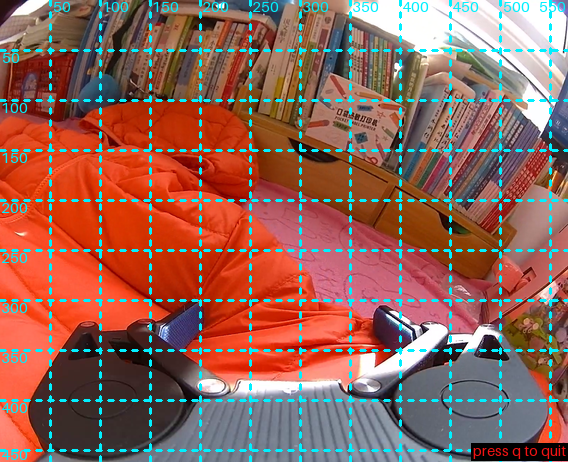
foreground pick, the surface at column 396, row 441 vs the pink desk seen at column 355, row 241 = surface at column 396, row 441
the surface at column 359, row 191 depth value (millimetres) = 354
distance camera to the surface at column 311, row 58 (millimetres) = 336
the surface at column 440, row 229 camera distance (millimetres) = 350
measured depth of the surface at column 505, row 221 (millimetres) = 355
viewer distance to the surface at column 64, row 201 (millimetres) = 134
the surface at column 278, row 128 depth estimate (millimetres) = 338
